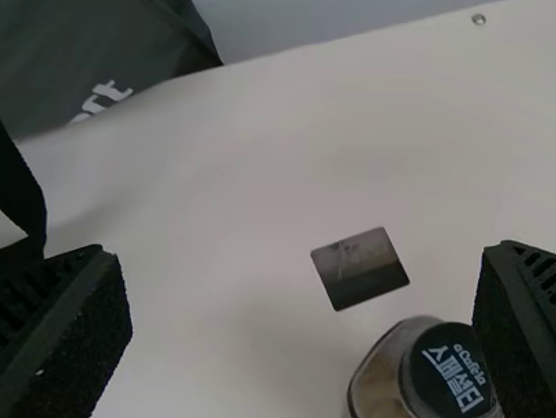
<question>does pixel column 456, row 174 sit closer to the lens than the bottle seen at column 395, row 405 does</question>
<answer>No</answer>
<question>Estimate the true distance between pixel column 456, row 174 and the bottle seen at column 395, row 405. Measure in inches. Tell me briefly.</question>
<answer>Around 10.3 inches.</answer>
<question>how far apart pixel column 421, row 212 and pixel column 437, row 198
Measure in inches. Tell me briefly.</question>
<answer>~0.8 inches</answer>
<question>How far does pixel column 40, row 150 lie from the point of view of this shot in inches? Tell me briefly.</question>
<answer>Pixel column 40, row 150 sits about 17.8 inches away.</answer>
